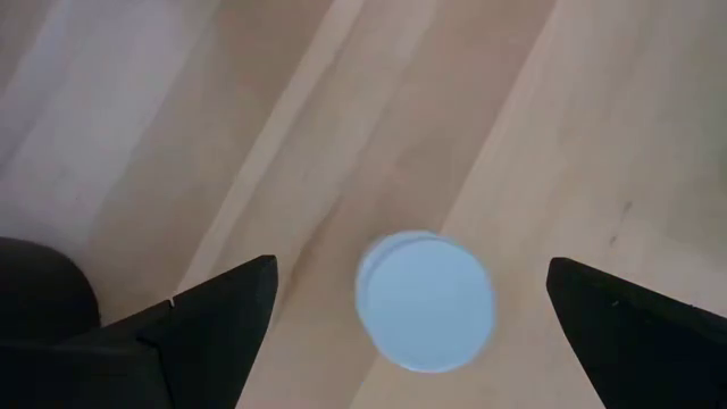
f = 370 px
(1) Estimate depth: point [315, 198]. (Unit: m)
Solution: That's 0.167 m.
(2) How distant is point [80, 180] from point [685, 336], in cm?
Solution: The distance is about 21.5 cm.
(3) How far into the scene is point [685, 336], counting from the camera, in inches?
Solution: The camera is 2.5 in from point [685, 336].
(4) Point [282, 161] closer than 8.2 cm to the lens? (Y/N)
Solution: N.
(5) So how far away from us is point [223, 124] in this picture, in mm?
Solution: The depth is 168 mm.
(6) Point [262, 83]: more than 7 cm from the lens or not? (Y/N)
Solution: Y.
